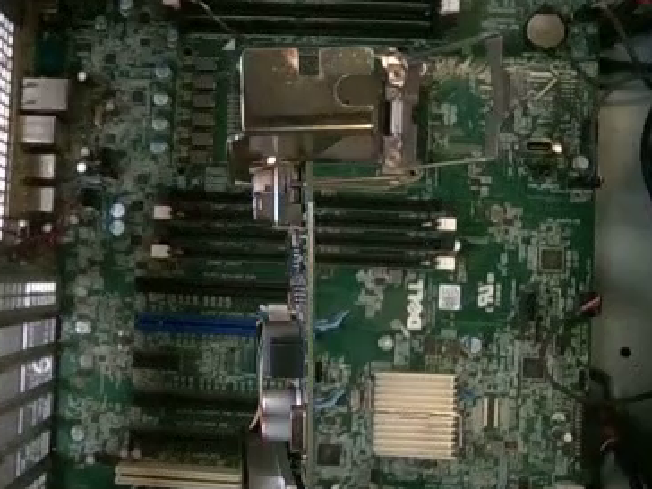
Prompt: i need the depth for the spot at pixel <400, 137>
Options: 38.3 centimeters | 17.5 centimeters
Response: 38.3 centimeters

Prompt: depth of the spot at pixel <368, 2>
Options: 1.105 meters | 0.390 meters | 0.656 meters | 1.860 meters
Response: 0.390 meters

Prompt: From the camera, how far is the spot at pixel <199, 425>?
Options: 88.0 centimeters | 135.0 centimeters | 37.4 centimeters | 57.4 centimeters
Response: 37.4 centimeters

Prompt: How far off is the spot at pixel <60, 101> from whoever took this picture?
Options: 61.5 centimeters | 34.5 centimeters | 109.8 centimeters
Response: 34.5 centimeters

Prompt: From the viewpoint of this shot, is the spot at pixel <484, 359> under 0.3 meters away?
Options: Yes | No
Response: No

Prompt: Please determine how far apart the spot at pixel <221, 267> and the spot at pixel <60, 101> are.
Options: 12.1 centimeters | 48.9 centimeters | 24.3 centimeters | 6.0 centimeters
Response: 12.1 centimeters

